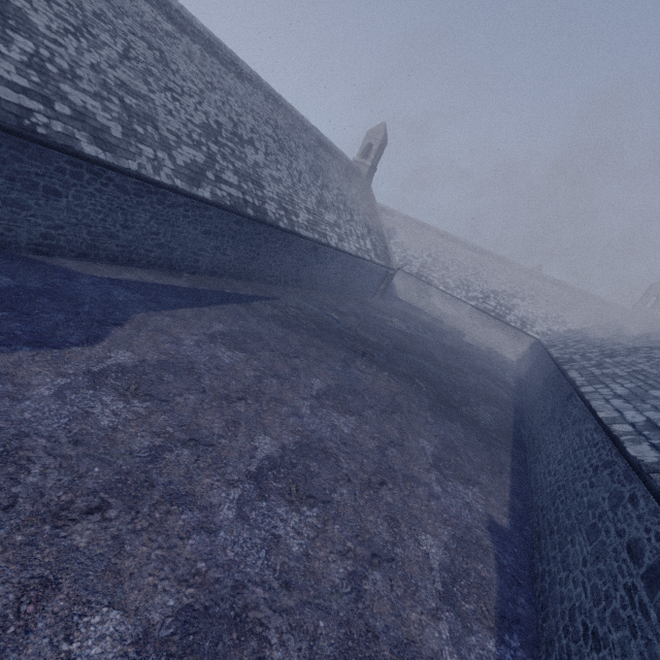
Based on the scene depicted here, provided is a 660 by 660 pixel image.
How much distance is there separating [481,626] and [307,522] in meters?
2.80

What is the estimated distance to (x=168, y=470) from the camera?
4.69 m

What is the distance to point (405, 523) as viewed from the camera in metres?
5.82

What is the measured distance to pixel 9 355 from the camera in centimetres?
529

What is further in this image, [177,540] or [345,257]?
[345,257]

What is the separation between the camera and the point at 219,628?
10.9ft

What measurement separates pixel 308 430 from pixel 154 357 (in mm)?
3605

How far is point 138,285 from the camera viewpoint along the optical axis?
9797 mm

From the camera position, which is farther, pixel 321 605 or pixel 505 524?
pixel 505 524

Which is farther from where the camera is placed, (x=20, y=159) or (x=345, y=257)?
(x=345, y=257)

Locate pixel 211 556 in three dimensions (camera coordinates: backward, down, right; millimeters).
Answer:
(-3918, 2687, -1402)

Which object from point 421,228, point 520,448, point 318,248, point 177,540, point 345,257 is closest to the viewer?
point 177,540

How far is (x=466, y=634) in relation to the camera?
4445mm

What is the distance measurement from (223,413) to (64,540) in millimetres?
3041

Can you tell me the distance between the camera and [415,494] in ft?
21.9

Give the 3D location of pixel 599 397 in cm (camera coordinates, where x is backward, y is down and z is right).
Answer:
(-845, 173, 690)

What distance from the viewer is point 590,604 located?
4305mm

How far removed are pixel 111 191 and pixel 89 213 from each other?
2.89ft

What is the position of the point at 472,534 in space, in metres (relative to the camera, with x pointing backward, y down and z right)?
(-6.34, 3.93, 2.74)

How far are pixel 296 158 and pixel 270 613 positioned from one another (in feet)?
64.4

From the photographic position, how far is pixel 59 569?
3197mm

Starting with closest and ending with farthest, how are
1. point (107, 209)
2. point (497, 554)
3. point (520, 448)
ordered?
1. point (497, 554)
2. point (107, 209)
3. point (520, 448)

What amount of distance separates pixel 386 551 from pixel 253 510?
2.17 m
